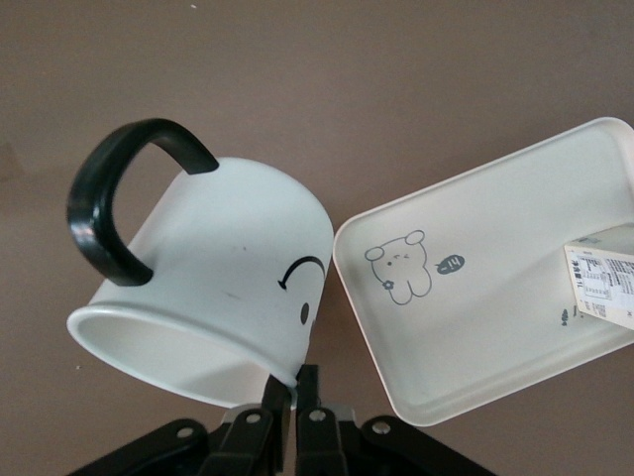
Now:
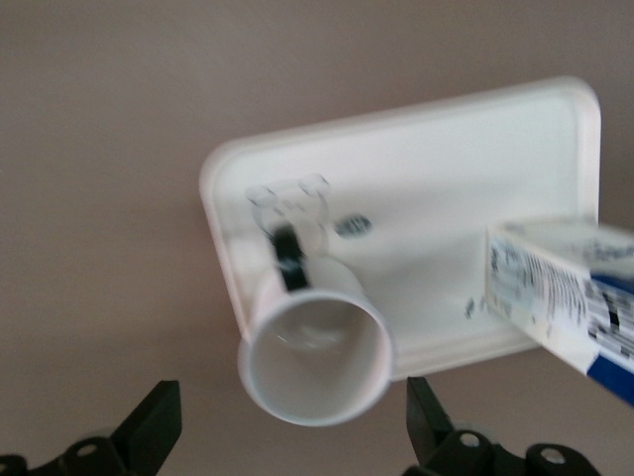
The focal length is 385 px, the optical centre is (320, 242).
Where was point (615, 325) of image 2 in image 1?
out of view
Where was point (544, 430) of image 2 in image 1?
out of view
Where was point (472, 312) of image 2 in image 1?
[567, 320]
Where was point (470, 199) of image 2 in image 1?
[542, 224]
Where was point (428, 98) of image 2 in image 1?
[490, 154]
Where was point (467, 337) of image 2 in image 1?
[568, 343]
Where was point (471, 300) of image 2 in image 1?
[563, 309]
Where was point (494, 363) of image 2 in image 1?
[601, 363]
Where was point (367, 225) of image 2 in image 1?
[461, 262]
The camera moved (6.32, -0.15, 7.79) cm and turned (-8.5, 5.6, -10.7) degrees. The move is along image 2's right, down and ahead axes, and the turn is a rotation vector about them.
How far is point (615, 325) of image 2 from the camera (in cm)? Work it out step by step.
In image 1: out of view, so can't triangulate
Depth by eye: about 21.1 cm
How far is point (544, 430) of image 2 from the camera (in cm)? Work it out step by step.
In image 1: out of view, so can't triangulate
Depth by eye: about 38.7 cm
